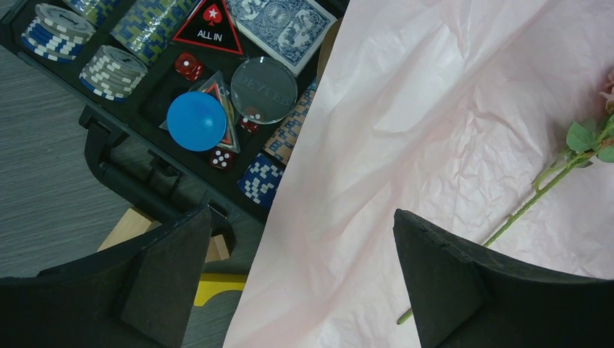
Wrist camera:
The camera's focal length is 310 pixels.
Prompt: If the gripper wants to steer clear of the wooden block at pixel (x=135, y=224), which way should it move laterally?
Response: right

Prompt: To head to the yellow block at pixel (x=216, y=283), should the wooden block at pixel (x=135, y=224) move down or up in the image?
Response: down

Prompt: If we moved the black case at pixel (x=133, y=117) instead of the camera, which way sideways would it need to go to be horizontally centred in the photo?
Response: right

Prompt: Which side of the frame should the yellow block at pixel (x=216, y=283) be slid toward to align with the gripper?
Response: right

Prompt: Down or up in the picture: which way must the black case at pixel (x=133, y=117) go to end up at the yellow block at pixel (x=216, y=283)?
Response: down

